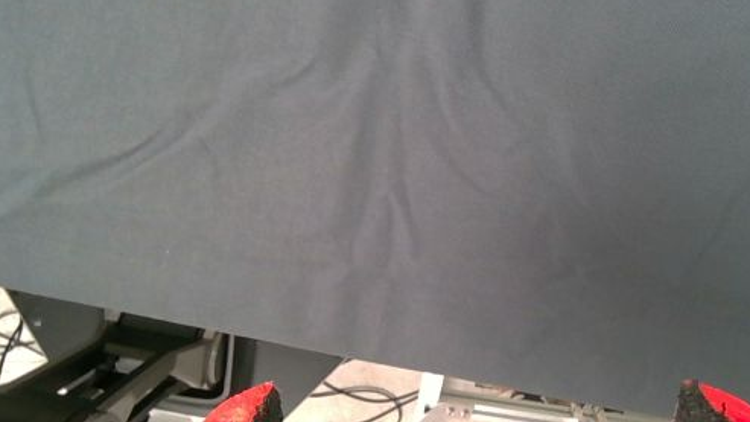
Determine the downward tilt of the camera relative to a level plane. 70°
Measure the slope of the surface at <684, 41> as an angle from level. 0°
